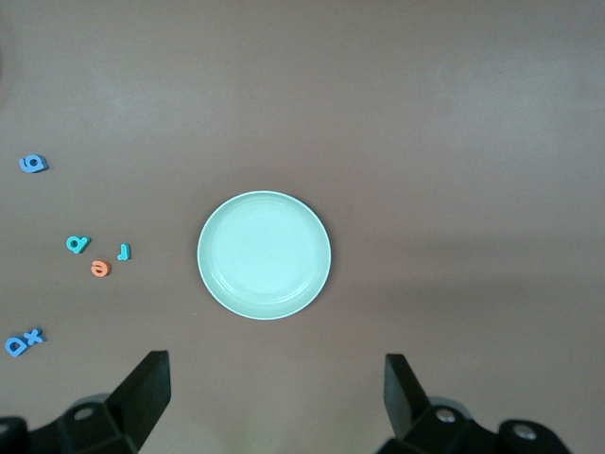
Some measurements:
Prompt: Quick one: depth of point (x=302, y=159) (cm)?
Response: Roughly 54.5 cm from the viewpoint.

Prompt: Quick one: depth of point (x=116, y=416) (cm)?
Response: About 11.2 cm.

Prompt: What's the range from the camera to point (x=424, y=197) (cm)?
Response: Around 55.6 cm.

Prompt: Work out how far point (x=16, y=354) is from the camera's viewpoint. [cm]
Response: Roughly 59.1 cm from the viewpoint.

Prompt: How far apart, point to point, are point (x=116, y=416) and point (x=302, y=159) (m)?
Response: Somewhere around 0.464 m.

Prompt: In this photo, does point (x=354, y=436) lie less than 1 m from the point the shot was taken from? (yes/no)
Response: Yes.

